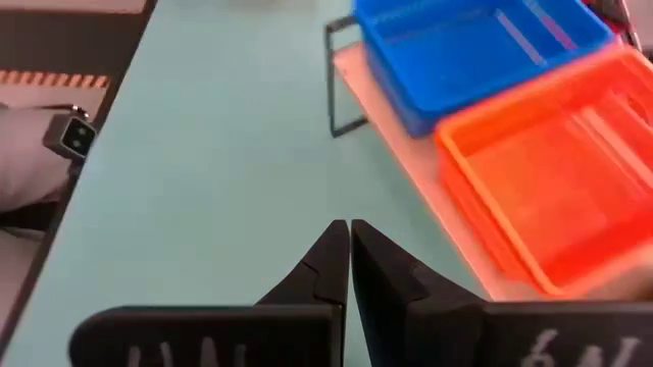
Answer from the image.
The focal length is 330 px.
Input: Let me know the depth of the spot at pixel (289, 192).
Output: 0.42 m
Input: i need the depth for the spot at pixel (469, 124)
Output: 0.22 m
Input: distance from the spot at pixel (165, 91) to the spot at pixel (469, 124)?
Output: 0.44 m
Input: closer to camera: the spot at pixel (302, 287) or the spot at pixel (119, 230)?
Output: the spot at pixel (302, 287)
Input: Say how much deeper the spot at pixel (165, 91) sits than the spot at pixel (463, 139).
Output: 0.27 m
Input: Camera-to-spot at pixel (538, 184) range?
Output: 0.23 m
